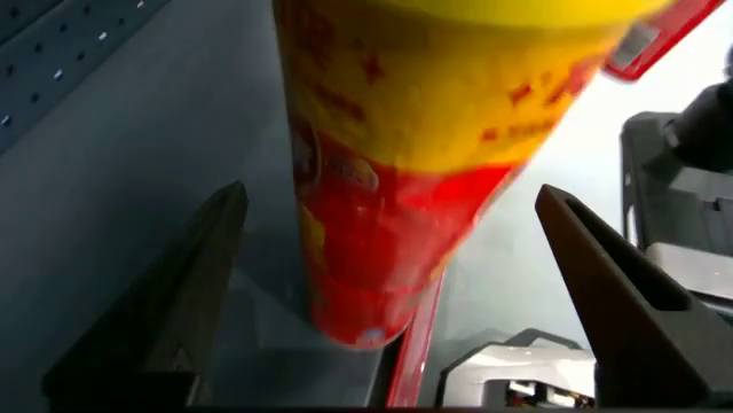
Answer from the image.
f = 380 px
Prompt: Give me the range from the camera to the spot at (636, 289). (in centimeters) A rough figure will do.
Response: Approximately 8 cm.

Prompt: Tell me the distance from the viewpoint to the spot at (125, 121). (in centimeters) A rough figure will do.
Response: Approximately 28 cm.

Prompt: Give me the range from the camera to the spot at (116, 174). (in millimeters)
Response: Approximately 258 mm.

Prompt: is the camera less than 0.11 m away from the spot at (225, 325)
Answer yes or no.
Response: No.

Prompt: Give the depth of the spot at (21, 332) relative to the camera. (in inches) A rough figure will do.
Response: Approximately 8 in.

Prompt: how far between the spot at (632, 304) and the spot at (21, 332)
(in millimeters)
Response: Approximately 278 mm.

